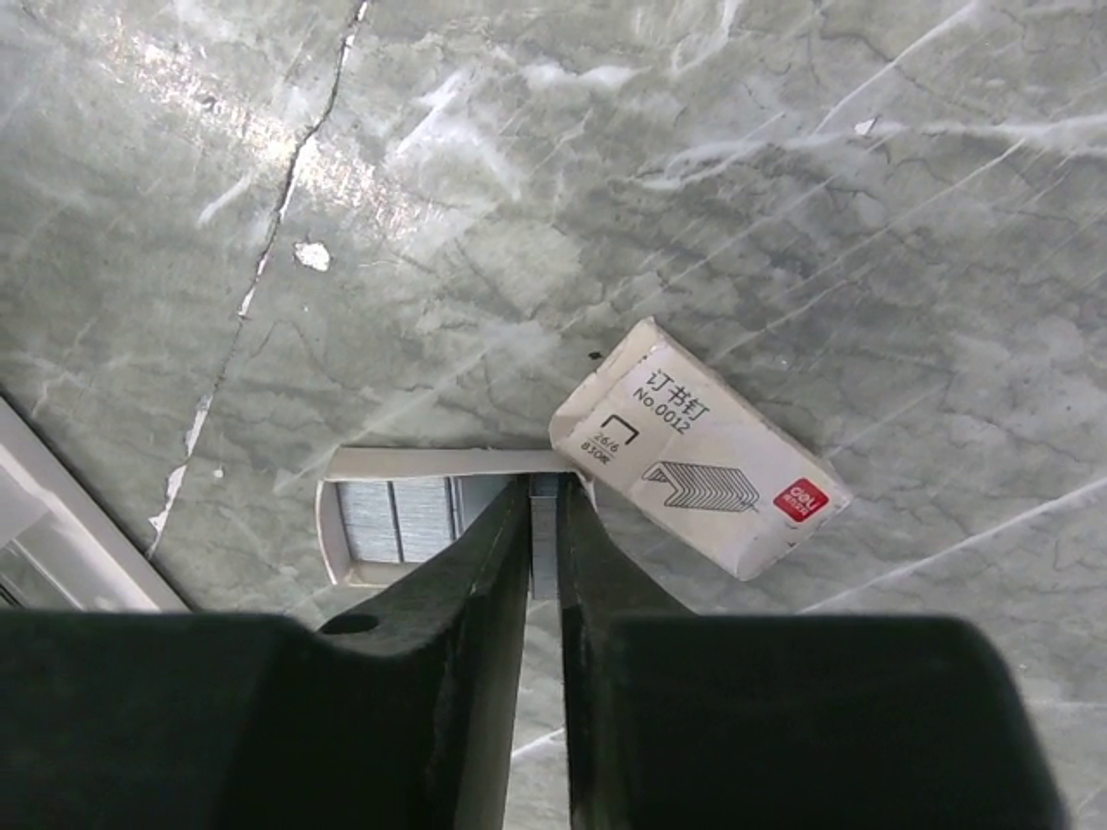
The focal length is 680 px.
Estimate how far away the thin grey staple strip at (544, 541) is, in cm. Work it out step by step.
Real size ~ 2.8 cm
Edge pixels: (544, 476), (544, 600)
Size in the image = 600 - 476 = 124 px
Depth = focal length * real size / size in the image = 680 * 2.8 / 124 = 15.4 cm
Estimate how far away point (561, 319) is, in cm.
13.8
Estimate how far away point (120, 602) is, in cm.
16.9
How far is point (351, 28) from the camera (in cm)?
11.5
